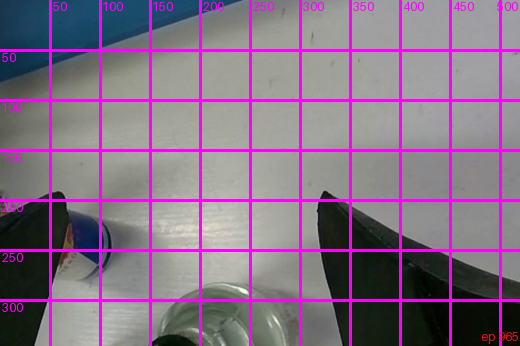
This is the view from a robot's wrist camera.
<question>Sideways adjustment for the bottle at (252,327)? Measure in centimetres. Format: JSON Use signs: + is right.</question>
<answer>{"right_cm": 2.6}</answer>
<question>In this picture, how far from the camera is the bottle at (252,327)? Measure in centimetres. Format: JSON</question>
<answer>{"answer_cm": 19.5}</answer>
